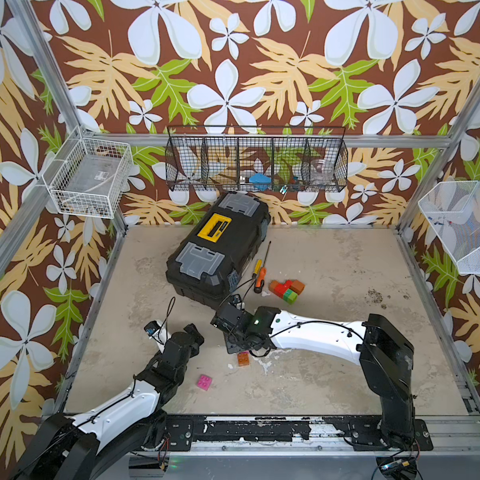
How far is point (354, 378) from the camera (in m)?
0.849
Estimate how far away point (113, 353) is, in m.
0.897
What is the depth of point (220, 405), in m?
0.813
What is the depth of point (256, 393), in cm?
82.6
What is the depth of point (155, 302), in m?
1.019
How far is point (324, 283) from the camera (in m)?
1.062
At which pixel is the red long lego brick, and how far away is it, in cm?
(281, 289), 102.4 cm
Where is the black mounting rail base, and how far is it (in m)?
(360, 435), 0.754 m
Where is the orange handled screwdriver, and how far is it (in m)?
(261, 276), 1.057 m
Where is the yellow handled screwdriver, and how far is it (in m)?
(258, 265), 1.092 m
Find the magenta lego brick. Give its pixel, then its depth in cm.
(204, 382), 82.5 cm
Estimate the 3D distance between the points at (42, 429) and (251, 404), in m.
0.512
